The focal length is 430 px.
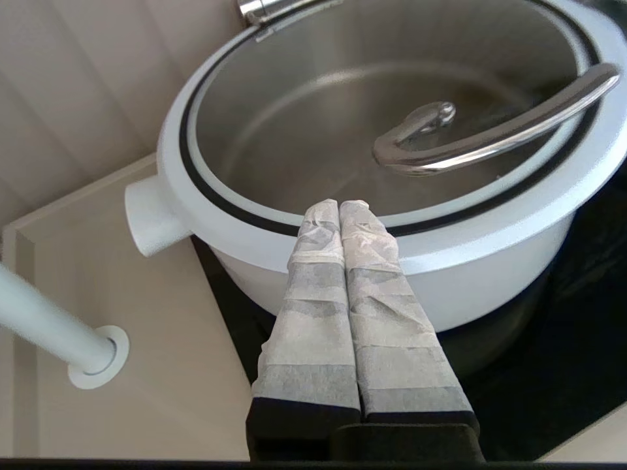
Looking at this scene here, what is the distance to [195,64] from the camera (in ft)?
1.514

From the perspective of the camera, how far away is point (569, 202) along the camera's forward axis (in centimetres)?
22.0

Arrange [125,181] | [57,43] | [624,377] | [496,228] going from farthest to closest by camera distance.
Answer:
1. [125,181]
2. [57,43]
3. [624,377]
4. [496,228]

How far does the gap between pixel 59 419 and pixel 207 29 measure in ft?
1.279

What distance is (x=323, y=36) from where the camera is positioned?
0.429 meters

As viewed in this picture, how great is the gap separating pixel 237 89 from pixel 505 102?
0.780 ft

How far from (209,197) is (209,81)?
15.0 cm

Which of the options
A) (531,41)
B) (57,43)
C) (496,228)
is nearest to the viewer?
(496,228)

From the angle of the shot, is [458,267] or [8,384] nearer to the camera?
[458,267]

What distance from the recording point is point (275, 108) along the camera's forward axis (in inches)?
17.34

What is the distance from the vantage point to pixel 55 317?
0.306 m

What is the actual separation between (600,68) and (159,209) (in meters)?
0.297

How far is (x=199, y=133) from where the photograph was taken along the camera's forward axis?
336mm

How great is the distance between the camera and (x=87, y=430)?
32.2 centimetres

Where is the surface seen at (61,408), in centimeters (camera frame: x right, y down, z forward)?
(-20.5, 14.2, 33.8)

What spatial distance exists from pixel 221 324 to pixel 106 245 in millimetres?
179

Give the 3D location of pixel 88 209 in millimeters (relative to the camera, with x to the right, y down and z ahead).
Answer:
(-255, -28, 475)

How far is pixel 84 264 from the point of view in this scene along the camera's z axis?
0.435 meters

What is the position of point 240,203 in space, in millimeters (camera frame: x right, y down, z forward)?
(-45, -19, 263)

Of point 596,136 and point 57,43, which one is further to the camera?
point 57,43

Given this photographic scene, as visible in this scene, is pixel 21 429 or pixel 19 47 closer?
pixel 21 429

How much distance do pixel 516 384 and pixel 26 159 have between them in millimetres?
507

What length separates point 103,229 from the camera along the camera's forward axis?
0.462 m
